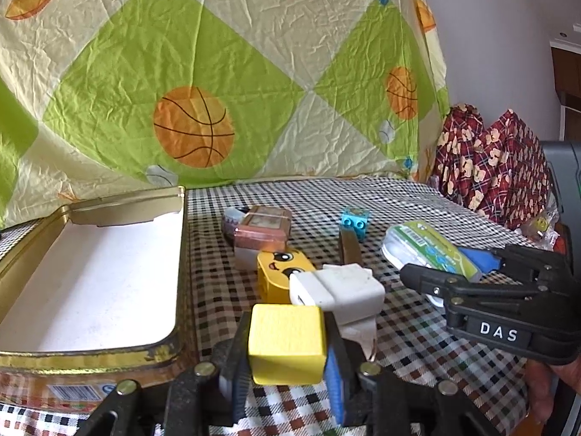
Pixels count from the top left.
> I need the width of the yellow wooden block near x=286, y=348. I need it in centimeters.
2.9cm
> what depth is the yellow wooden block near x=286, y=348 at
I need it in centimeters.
9.1cm
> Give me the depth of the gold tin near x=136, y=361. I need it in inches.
3.5in
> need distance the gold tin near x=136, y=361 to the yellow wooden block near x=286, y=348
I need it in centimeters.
6.3cm
